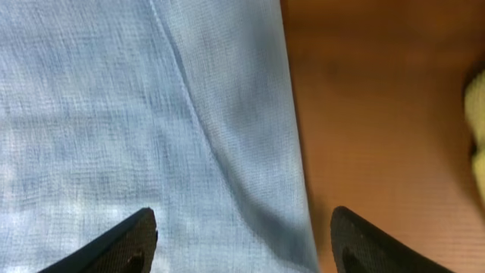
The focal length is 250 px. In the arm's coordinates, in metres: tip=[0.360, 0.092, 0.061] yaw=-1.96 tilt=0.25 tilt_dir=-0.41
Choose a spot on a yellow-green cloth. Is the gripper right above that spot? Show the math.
Yellow-green cloth: pixel (475, 89)
Going straight down, the gripper lands at: (240, 168)
Error right in the image ≈ 0.138 m
Error up in the image ≈ 0.052 m
Image right, in the arm's axes = (cos(yaw), sin(yaw)) = (cos(-1.96), sin(-1.96)) = (-0.379, -0.925)
Image up, in the arm's axes = (-sin(yaw), cos(yaw)) = (0.925, -0.379)
Move = error right · image right + error up · image up = 0.138 · (-0.379, -0.925) + 0.052 · (0.925, -0.379) = (-0.004, -0.147) m
New position = tip + move = (0.360, 0.092) + (-0.004, -0.147) = (0.356, -0.055) m
Distance to move = √((-0.004)² + (-0.147)²) = 0.147 m
Lined up (within 0.02 m)? 0.147 ≥ 0.02, so no
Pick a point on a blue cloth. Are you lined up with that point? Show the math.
Blue cloth: pixel (148, 122)
Going straight down, the gripper lands at: (240, 168)
Error right in the image ≈ -0.059 m
Error up in the image ≈ 0.030 m
Image right, in the arm's axes = (cos(yaw), sin(yaw)) = (cos(-1.96), sin(-1.96)) = (-0.379, -0.925)
Image up, in the arm's axes = (-sin(yaw), cos(yaw)) = (0.925, -0.379)
Move = error right · image right + error up · image up = -0.059 · (-0.379, -0.925) + 0.030 · (0.925, -0.379) = (0.050, 0.043) m
New position = tip + move = (0.360, 0.092) + (0.050, 0.043) = (0.410, 0.135) m
Distance to move = √(0.050² + 0.043²) = 0.066 m
Lined up (within 0.02 m)? 0.066 ≥ 0.02, so no
